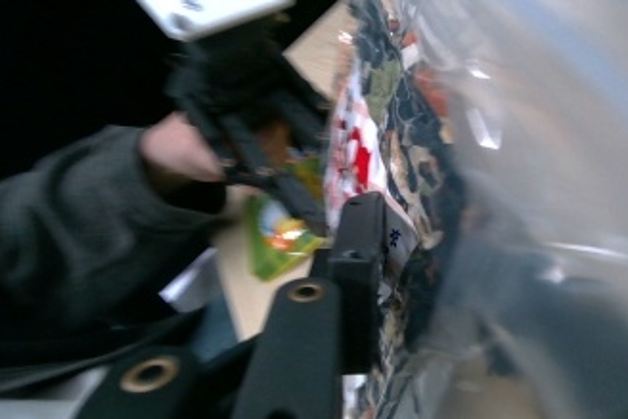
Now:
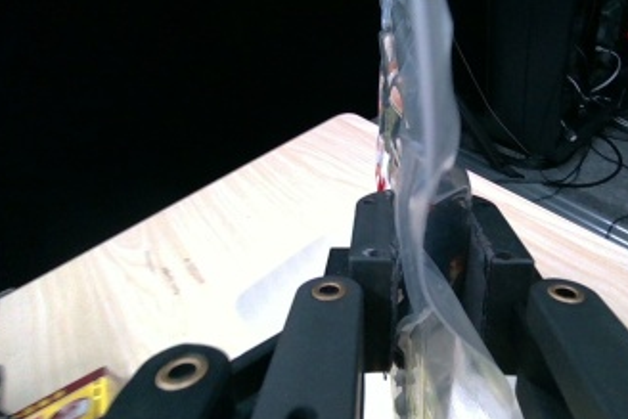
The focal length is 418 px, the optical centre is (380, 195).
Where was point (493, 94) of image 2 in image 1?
out of view
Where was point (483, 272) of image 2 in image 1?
on the gripper
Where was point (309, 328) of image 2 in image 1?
on the gripper
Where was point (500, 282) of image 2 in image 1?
on the gripper
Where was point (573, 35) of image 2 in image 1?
out of view
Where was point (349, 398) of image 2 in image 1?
on the gripper
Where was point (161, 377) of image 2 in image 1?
on the gripper
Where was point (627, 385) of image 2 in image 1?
on the gripper
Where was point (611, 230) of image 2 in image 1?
out of view
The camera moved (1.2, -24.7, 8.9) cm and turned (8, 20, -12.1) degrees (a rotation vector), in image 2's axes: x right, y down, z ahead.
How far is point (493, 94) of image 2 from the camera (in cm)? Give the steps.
Same point in image 1: out of view, so can't triangulate
Depth by eye ≈ 148.5 cm
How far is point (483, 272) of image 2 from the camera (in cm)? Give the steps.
Same point in image 1: it moves with the camera, so can't triangulate
Depth by eye ≈ 8.0 cm
